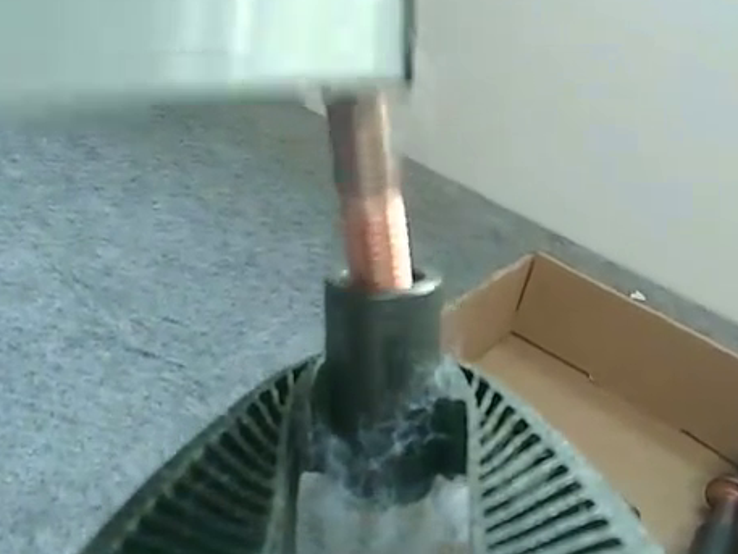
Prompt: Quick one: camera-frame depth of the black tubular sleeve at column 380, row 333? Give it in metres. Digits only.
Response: 0.108

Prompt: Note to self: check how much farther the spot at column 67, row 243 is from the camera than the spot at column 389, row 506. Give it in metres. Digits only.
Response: 0.292

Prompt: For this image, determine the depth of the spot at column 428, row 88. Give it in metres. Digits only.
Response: 0.566

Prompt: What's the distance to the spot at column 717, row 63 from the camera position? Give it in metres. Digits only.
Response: 0.416

